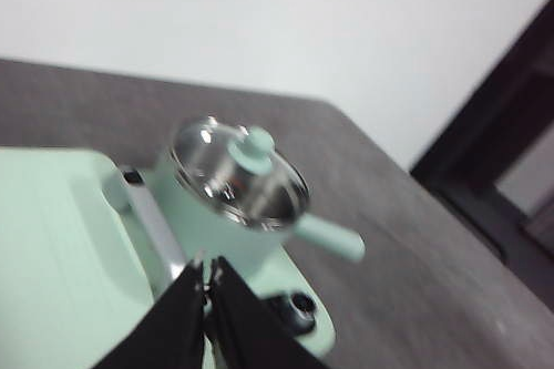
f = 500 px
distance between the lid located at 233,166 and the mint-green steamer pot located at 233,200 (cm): 3.2
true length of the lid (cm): 14.8
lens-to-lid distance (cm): 49.1
